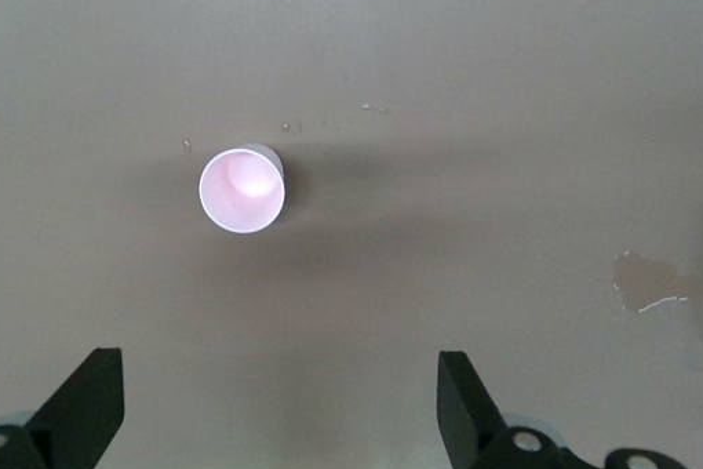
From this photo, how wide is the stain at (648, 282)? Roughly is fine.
Roughly 6 centimetres.

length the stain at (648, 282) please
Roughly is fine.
Roughly 9 centimetres.

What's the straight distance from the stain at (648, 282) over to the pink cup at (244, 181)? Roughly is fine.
Roughly 44 centimetres.

